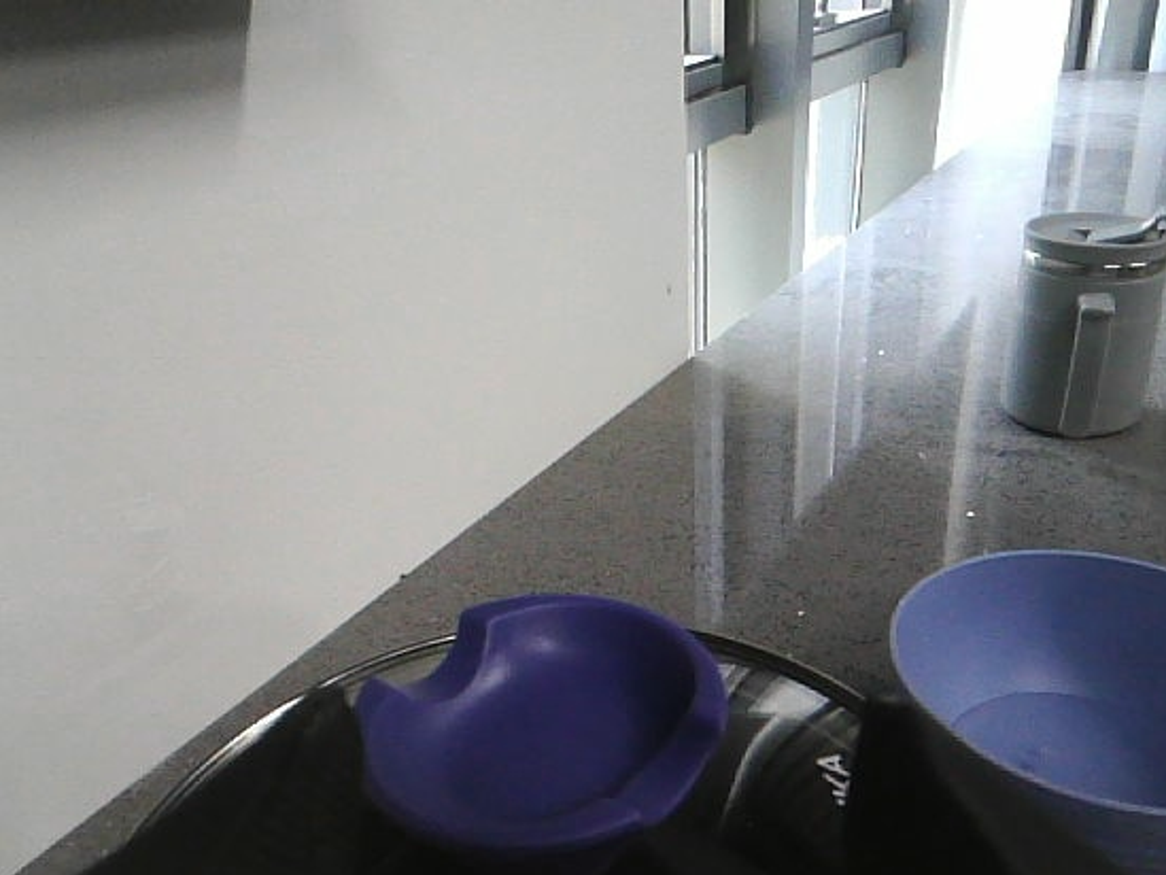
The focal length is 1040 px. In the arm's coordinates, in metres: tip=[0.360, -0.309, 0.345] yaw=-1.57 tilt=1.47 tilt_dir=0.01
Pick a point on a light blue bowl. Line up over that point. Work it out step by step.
Light blue bowl: pixel (1103, 695)
Spot straight below the gripper: below the picture
Gap right in the picture ~ 0.190 m
Gap up in the picture ~ 0.256 m
Picture right, in the arm's axes = (cos(yaw), sin(yaw)) = (cos(-1.57), sin(-1.57)) = (0.001, -1.000)
Picture up, in the arm's axes = (-sin(yaw), cos(yaw)) = (1.000, 0.001)
Move = gap right * picture right + gap up * picture up = 0.190 * (0.001, -1.000) + 0.256 * (1.000, 0.001) = (0.256, -0.190) m
Goal = tip + move = (0.360, -0.309) + (0.256, -0.190) = (0.616, -0.499) m
Distance to move = sqrt(0.256**2 + (-0.190)**2) = 0.319 m
Lined up to begin with (within 0.02 m)? 0.319 >= 0.02, so no
